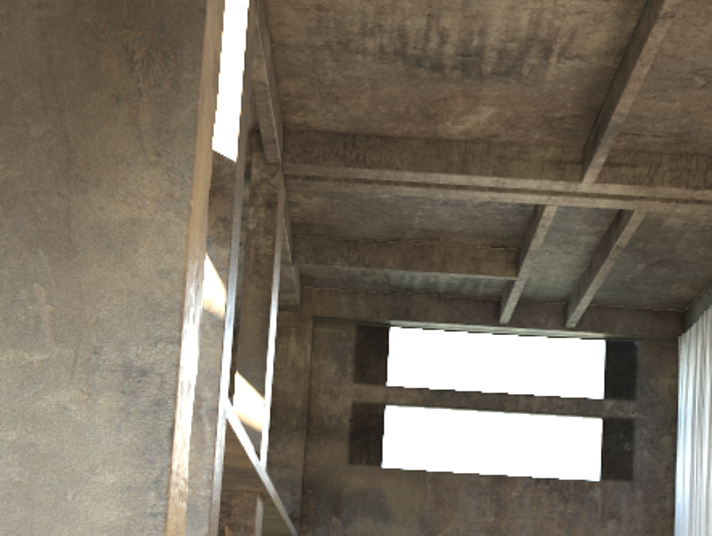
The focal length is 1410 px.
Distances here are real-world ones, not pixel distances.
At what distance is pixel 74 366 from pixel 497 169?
15.7m

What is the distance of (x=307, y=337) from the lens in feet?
99.7

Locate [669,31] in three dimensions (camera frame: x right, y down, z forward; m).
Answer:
(3.85, -2.86, 17.87)

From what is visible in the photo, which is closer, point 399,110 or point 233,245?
point 233,245

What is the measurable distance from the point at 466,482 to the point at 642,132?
11.1 metres

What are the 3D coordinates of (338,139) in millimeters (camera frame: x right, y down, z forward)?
(-262, -1901, 21838)

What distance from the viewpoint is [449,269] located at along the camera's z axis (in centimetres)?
2690

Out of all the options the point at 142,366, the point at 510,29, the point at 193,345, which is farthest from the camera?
the point at 510,29

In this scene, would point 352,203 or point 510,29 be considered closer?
point 510,29

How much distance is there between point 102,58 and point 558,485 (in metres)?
24.3

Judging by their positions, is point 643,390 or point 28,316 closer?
point 28,316

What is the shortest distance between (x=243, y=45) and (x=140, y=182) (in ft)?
25.7

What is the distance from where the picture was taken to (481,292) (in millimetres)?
30098

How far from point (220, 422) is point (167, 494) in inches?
288

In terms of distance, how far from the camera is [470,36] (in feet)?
60.3

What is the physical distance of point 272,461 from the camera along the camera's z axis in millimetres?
29671

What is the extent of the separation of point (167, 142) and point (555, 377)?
52.7 meters

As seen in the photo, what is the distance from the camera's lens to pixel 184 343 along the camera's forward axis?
21.6 ft

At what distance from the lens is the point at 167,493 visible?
248 inches

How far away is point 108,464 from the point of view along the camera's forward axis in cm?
634

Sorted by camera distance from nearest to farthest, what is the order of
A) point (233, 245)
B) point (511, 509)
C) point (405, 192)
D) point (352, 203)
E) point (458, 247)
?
point (233, 245)
point (405, 192)
point (352, 203)
point (458, 247)
point (511, 509)

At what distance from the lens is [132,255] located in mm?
6608

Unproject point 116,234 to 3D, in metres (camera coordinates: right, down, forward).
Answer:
(-1.10, -0.15, 6.63)
